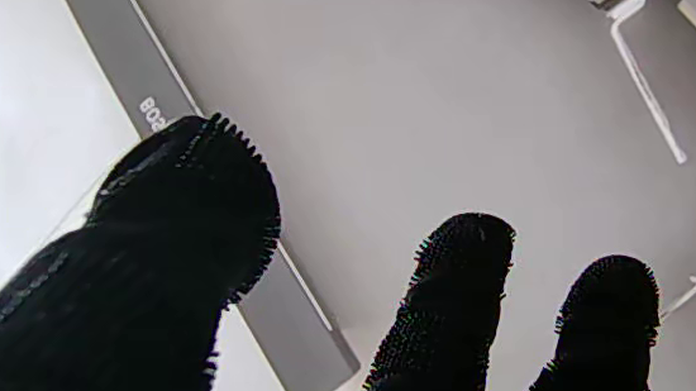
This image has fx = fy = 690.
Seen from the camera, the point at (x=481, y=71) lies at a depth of 490 mm.
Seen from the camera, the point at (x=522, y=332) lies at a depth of 446 mm.
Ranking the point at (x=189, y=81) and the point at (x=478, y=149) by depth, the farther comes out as the point at (x=189, y=81).
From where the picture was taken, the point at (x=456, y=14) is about 507 mm away.
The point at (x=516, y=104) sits 474 mm from the camera.
